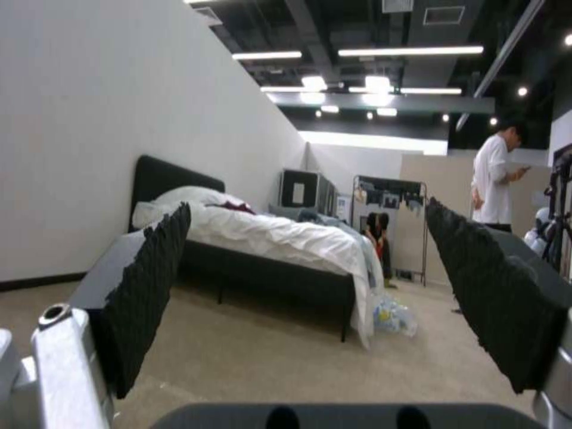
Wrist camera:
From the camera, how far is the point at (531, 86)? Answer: about 691.4 centimeters
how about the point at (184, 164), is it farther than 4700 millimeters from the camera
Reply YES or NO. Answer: NO
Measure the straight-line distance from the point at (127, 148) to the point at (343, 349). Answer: about 212.7 centimeters
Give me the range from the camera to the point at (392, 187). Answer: about 508.3 centimeters
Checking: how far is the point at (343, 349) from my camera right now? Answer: about 177.5 centimeters
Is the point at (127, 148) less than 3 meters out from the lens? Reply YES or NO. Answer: YES
